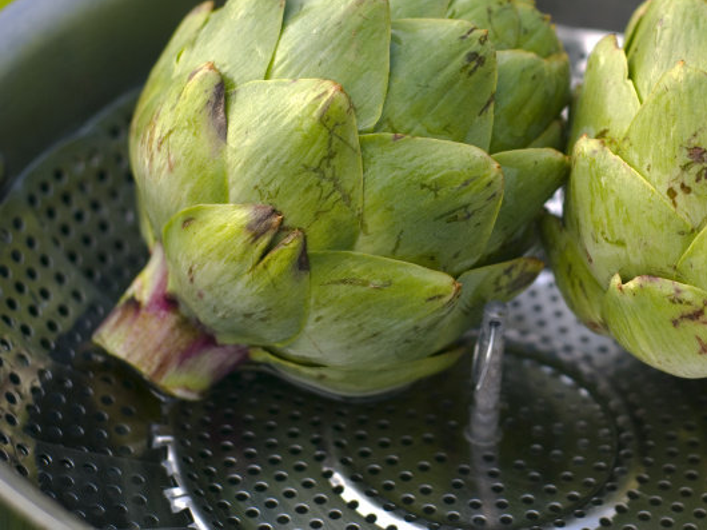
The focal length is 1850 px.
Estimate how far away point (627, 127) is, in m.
0.39
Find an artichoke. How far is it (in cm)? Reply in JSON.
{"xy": [338, 178], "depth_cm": 37.7}
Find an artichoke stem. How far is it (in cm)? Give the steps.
Position in the image: (164, 337)
Endpoints: (123, 295), (211, 383)
Size in the image = √((211 - 123)² + (383 - 295)²) = 124 px
True size ≈ 2.7 cm
Depth = focal length × true size / size in the image = 1850 × 2.7 / 124 = 40.3 cm
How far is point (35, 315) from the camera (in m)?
0.42
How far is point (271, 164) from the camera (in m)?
0.38
